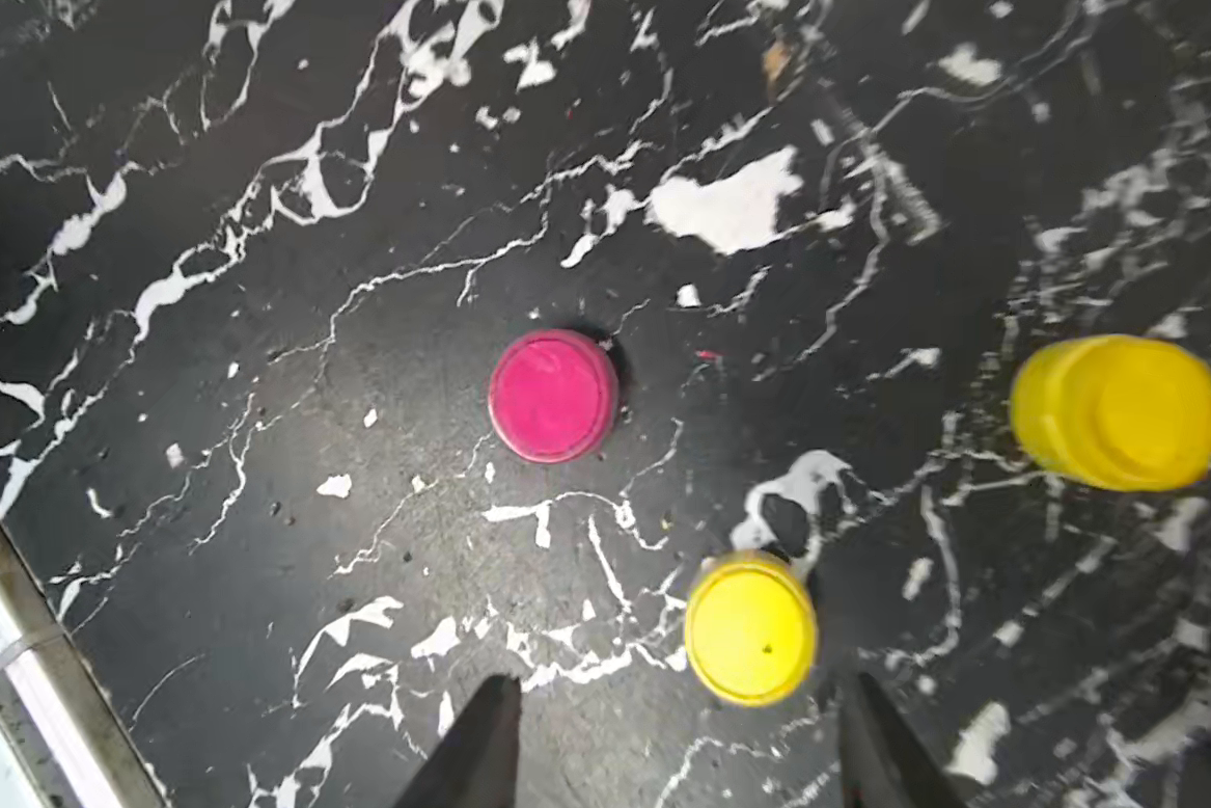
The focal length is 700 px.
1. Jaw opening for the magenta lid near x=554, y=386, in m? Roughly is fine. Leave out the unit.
0.03
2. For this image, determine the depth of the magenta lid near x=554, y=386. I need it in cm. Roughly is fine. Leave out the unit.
18
